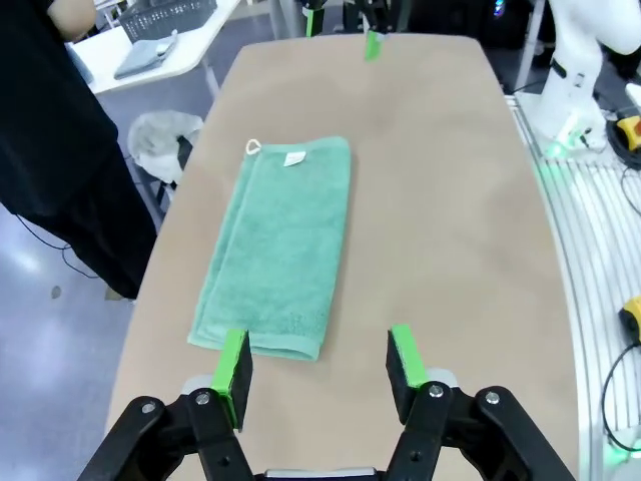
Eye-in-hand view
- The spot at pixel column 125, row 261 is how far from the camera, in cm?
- It's roughly 110.5 cm from the lens.
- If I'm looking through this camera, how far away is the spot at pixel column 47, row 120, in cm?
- Maybe 57.5 cm.
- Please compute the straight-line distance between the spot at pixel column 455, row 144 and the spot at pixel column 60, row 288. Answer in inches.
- About 77.8 in.
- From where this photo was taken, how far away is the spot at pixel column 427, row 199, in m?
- About 0.509 m from the camera.
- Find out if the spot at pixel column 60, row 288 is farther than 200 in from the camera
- no
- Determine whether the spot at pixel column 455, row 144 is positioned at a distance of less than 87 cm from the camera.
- yes
